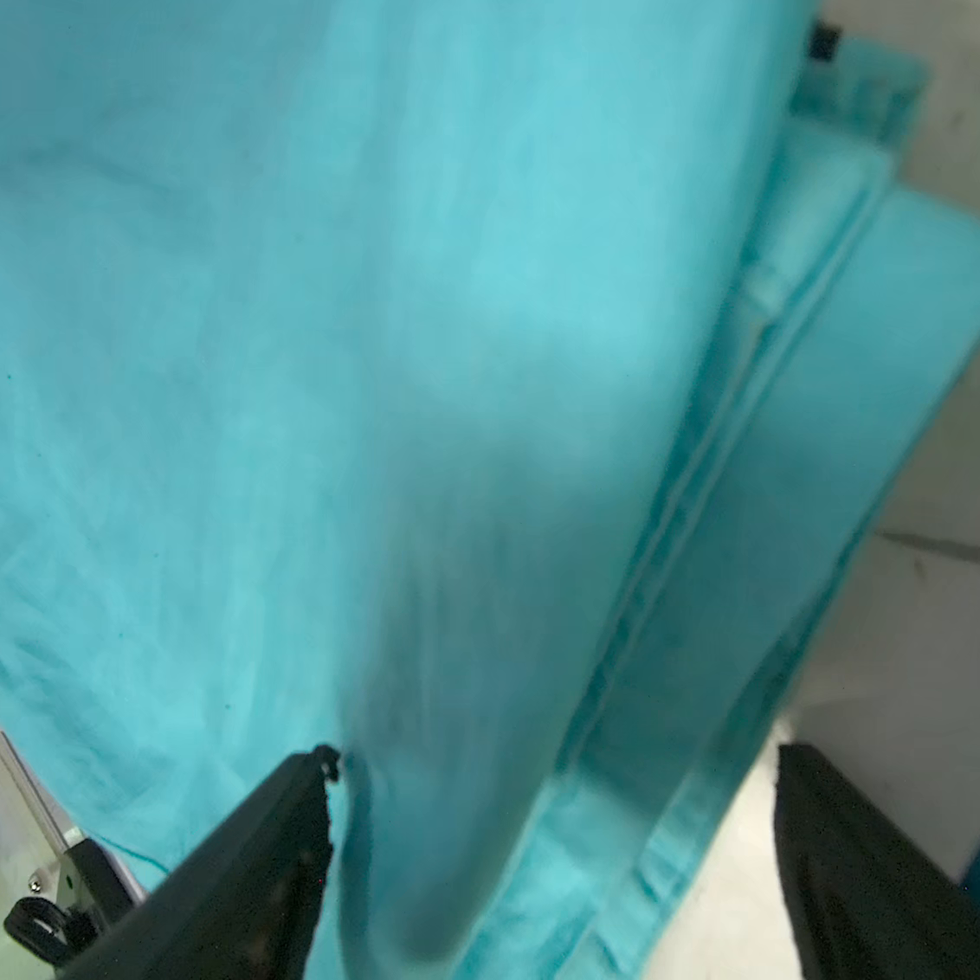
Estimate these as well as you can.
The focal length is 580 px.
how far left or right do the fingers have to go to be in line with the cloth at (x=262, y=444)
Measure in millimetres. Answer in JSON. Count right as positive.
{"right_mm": -53}

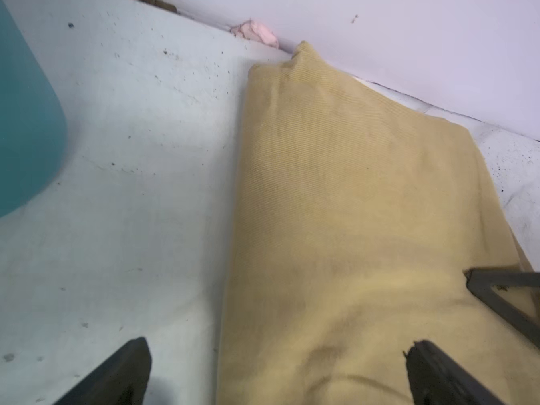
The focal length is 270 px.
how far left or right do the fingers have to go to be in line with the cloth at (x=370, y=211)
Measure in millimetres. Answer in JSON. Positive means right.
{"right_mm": 62}

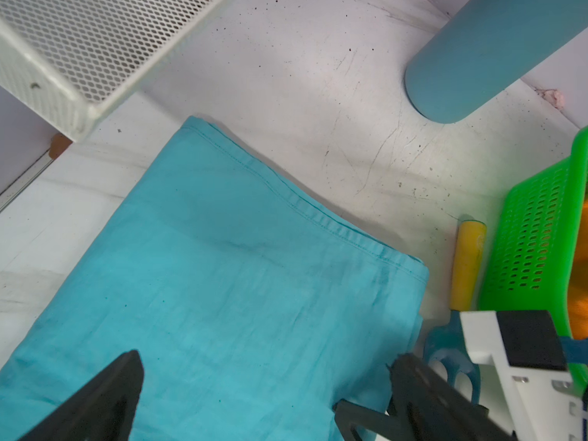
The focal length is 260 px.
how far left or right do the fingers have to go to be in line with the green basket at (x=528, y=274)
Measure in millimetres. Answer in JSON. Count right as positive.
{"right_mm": 247}

